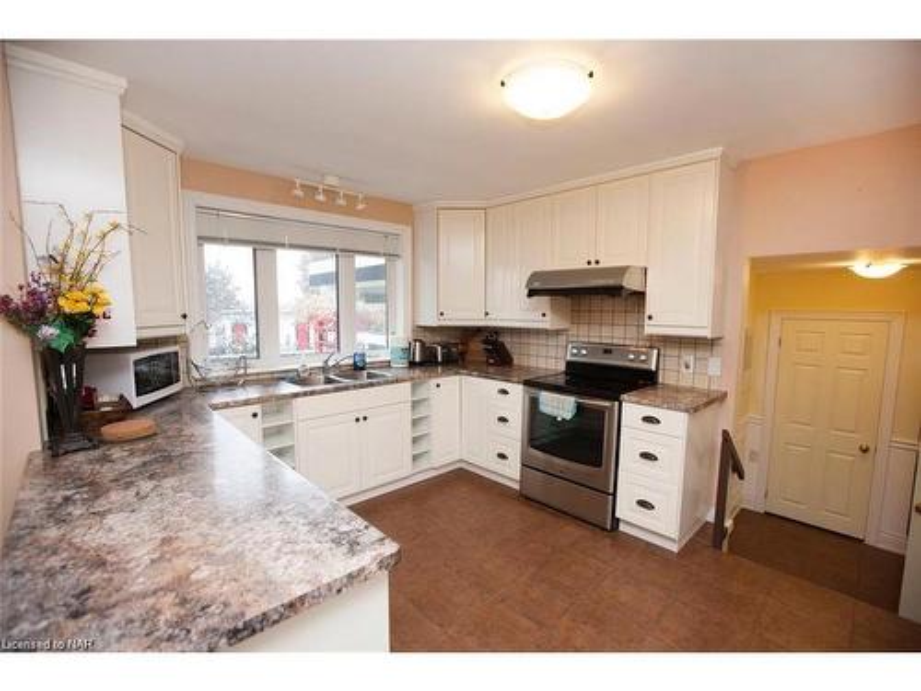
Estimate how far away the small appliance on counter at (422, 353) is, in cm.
352.3
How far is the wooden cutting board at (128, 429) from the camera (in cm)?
154.0
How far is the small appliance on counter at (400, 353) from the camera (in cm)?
351.6
